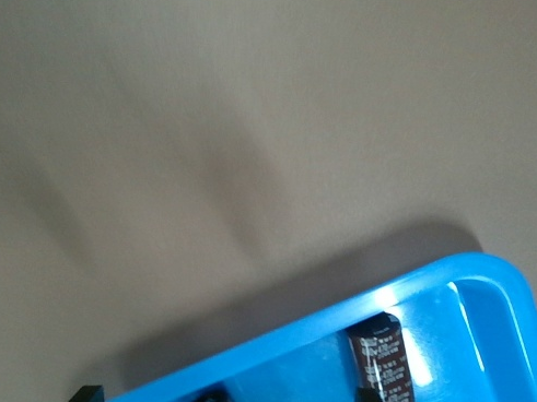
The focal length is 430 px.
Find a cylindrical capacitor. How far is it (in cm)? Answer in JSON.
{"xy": [375, 338], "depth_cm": 21.3}
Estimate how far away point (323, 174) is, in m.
0.22
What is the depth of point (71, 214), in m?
0.22
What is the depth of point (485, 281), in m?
0.20
